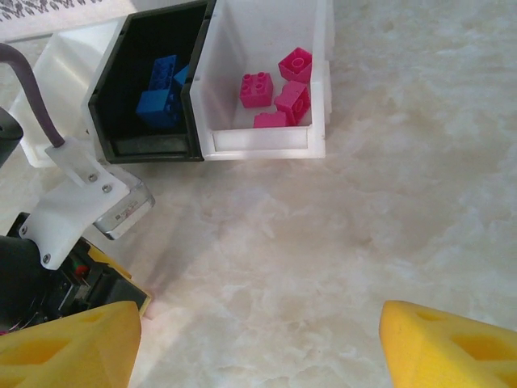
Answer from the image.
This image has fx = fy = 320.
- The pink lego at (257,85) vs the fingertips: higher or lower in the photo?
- In the photo, the pink lego at (257,85) appears higher than the fingertips.
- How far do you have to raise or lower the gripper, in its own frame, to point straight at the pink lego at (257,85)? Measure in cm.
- The gripper's vertical error to the pink lego at (257,85), expressed in its own frame, is 3.2 centimeters up.
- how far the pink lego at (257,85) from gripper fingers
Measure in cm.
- From the fingertips, the distance to the pink lego at (257,85) comes to 29.6 centimeters.
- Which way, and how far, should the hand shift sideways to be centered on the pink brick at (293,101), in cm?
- Laterally, the pink brick at (293,101) lies away from the gripper tips by 3.5 centimeters right.
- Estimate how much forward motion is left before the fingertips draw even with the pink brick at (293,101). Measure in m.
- Counting only the direction the gripper points, the pink brick at (293,101) is ahead of the jaw tips by 0.252 meters.
